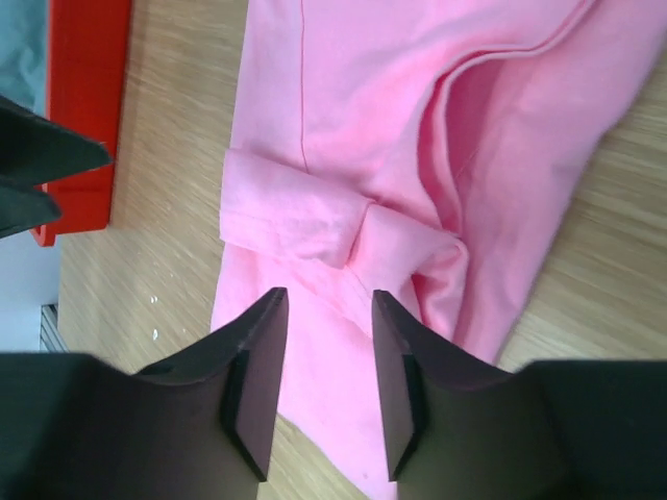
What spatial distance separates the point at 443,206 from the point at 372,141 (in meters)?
0.069

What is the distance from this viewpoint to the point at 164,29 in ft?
1.313

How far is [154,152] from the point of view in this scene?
438mm

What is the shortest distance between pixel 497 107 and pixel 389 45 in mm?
77

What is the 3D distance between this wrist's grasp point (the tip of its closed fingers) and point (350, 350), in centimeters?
10.1

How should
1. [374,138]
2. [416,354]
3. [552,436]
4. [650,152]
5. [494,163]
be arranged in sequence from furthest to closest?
1. [374,138]
2. [494,163]
3. [650,152]
4. [416,354]
5. [552,436]

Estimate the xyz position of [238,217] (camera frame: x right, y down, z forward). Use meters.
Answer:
(-0.067, -0.023, 0.284)

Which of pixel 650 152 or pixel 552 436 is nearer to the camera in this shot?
pixel 552 436

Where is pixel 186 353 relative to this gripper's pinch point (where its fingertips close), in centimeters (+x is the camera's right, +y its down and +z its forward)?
(-2.9, 0.4, -6.4)

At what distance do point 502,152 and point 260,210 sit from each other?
0.150 metres

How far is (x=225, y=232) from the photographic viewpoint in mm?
297

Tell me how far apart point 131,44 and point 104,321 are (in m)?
0.373

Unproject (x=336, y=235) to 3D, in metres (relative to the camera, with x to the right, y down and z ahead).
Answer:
(0.001, -0.007, 0.223)

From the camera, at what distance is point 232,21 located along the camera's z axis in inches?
12.95

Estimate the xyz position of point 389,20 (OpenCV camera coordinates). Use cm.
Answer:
(3.0, -12.8, 22.6)

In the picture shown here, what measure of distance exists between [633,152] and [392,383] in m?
0.147

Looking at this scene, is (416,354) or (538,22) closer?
(416,354)

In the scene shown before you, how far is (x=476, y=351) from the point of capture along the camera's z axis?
21.4 centimetres

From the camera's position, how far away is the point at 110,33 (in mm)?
437

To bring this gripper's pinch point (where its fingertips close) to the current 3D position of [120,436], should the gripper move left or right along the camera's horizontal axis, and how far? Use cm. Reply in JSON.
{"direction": "left", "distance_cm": 1.9}

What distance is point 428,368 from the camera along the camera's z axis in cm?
7.6

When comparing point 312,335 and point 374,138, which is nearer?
point 374,138

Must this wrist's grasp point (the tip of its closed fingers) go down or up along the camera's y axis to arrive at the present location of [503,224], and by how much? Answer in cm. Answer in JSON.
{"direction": "up", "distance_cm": 3.0}

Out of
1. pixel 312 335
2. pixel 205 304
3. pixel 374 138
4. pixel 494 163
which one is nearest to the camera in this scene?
pixel 494 163

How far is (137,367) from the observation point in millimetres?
522

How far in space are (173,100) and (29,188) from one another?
9.75 inches

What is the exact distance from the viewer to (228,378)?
0.071 meters
